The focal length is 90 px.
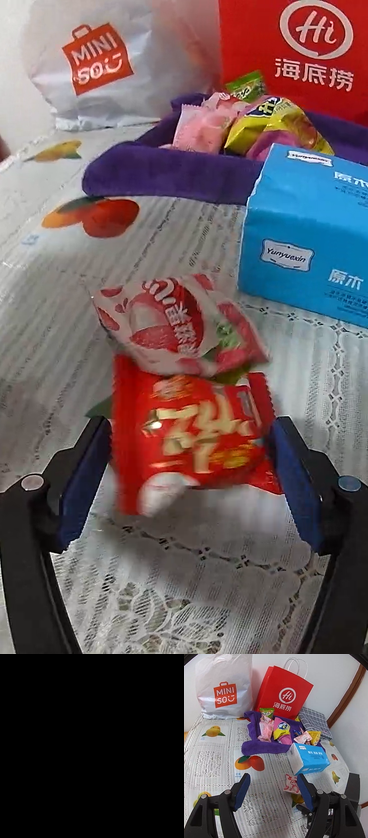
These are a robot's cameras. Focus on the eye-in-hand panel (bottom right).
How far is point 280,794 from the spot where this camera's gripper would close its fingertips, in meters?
0.105

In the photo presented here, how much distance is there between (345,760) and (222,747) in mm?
878

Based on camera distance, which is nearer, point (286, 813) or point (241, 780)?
point (241, 780)

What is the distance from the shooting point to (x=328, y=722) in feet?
2.383

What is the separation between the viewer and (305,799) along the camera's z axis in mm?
76

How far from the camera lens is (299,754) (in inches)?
9.58

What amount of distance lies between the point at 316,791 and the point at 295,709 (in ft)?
1.427

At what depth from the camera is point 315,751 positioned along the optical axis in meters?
0.286

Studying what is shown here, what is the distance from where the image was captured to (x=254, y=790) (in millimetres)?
181

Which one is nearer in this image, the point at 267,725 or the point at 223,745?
the point at 223,745

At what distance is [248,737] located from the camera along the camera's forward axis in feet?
0.966

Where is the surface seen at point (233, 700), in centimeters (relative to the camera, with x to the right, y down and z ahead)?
(-16.0, -17.8, 26.9)

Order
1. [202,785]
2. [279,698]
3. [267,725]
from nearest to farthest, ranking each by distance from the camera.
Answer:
[202,785] < [267,725] < [279,698]

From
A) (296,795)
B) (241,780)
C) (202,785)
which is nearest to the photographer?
(241,780)

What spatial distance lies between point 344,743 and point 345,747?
0.032m

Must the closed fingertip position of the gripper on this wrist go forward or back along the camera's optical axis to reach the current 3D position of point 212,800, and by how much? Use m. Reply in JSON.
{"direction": "back", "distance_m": 0.073}

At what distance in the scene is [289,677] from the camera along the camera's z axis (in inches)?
11.41

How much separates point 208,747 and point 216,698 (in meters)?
0.193

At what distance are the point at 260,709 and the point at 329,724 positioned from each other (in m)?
0.696

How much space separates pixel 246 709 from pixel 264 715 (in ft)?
0.315

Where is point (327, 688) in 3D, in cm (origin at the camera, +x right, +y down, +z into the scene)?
(38.7, -43.6, 46.2)

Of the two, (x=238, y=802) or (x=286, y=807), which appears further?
(x=286, y=807)

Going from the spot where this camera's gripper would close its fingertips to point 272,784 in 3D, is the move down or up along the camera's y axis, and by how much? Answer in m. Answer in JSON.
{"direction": "down", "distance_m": 0.055}

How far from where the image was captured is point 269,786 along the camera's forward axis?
0.203 metres

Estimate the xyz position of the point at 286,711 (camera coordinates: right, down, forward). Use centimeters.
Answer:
(5.7, -17.9, 42.7)

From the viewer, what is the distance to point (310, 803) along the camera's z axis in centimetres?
6.5

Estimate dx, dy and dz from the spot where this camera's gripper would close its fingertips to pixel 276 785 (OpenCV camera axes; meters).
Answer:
(0.005, 0.060, 0.084)
